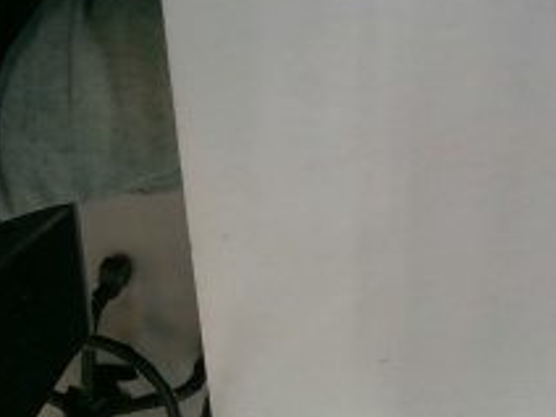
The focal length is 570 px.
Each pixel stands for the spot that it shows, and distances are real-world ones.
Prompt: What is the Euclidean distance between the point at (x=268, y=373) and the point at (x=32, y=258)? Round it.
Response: 25 centimetres.

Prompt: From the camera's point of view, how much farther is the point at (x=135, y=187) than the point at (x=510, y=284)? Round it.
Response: 11 centimetres.

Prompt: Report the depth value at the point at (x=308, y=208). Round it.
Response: 29 centimetres.

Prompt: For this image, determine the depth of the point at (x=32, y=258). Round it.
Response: 8 centimetres.

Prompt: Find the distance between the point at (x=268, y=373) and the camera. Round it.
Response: 32 centimetres.

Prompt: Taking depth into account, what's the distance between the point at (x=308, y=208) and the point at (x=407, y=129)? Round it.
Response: 6 centimetres.

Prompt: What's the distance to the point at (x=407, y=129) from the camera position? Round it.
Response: 28 centimetres.

